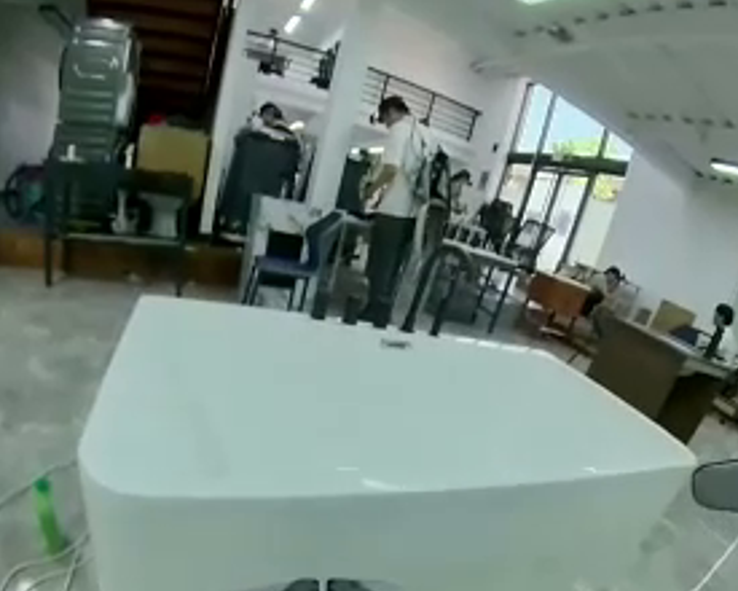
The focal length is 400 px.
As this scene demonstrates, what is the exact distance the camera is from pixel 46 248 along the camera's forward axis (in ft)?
7.469

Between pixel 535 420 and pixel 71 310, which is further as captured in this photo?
pixel 71 310

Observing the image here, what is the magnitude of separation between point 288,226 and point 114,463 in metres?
2.610

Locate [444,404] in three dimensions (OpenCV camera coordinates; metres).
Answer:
(0.162, 0.225, 0.829)

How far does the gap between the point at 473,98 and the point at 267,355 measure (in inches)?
239.10

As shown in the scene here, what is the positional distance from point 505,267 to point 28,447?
13.097 ft

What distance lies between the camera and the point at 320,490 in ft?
1.513

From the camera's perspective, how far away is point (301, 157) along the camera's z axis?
3.591 metres

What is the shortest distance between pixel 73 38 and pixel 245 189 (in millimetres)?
1844

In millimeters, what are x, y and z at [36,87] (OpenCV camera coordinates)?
(-3506, -2497, 3496)

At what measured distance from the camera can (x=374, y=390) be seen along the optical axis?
0.807 metres

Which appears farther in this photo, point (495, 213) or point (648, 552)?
point (495, 213)

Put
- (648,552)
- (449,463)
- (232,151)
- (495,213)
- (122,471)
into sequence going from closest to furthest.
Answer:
(122,471) < (449,463) < (648,552) < (232,151) < (495,213)

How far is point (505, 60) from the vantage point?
3.805 meters

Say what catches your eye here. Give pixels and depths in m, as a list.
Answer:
- bathtub (371, 439): 0.618 m

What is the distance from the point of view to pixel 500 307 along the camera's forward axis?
14.162 feet

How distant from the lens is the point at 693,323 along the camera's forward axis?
4796 millimetres

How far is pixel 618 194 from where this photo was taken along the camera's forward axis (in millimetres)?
5600
